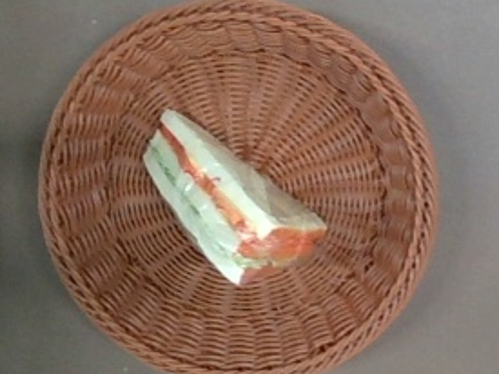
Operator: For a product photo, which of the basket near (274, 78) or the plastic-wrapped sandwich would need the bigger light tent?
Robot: the basket
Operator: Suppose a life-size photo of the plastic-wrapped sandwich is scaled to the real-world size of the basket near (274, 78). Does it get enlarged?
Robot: yes
